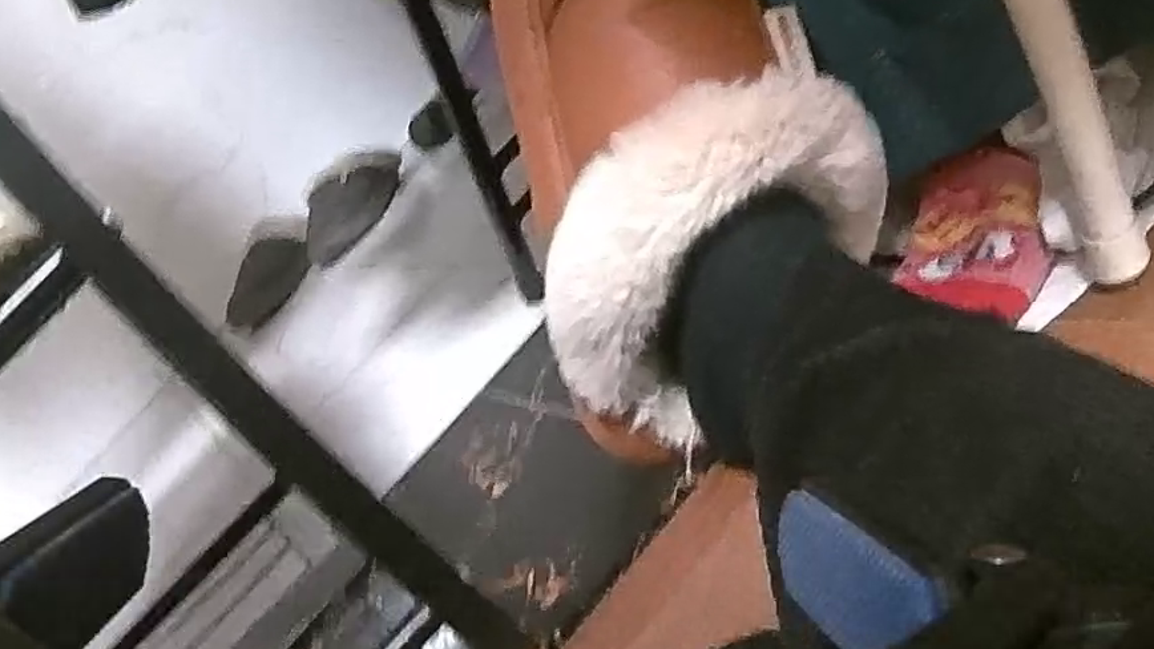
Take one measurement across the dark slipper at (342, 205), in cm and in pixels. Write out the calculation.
Real size ≈ 19.6 cm
Opposite edges: (306, 246), (390, 153)
Apparent size = √((390 − 306)² + (246 − 153)²) = 125 px
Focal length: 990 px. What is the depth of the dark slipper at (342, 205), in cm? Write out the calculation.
Distance from the camera = focal length × real size ÷ apparent size = 990 × 19.6 ÷ 125 = 155.2 cm
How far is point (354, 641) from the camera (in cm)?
51.8
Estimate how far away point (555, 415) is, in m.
0.571
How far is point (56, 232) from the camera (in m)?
0.329
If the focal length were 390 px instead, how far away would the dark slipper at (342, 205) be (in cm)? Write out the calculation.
Distance from the camera = focal length × real size ÷ apparent size = 390 × 19.6 ÷ 125 = 61.2 cm
